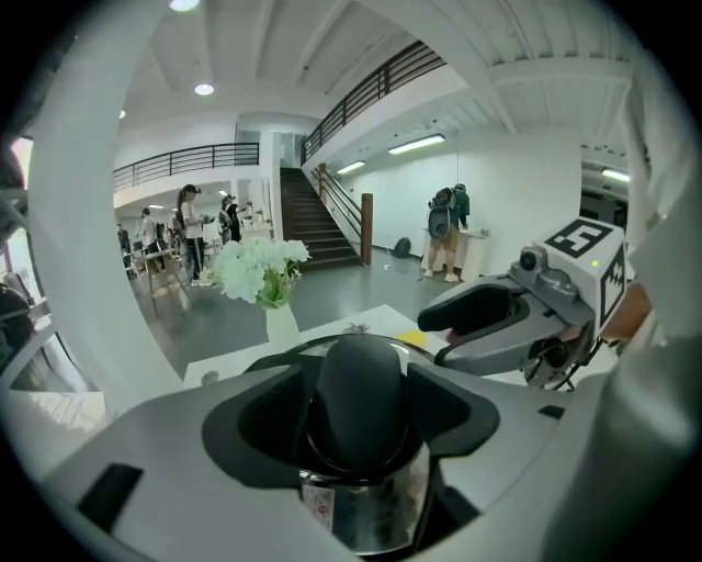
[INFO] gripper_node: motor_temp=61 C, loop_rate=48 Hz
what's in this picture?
A fisheye view from a gripper holding the black part of a shiny metal object at a white table, with a vase of pale flowers, a second gripper and several people in a large white room.
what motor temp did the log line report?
The motor temp was 61 C.
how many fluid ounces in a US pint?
16 US fluid ounces
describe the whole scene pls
It's a bright, white two-level indoor space with a staircase, a railed upper floor and a grey floor. Several people are standing around tables in the background. In front, two grey and black grippers are at a white table, one of them over a shiny metal object, near a white vase of pale flowers.
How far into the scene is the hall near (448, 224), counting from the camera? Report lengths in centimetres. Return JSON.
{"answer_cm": 211}
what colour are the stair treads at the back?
The stairs are dark brown.
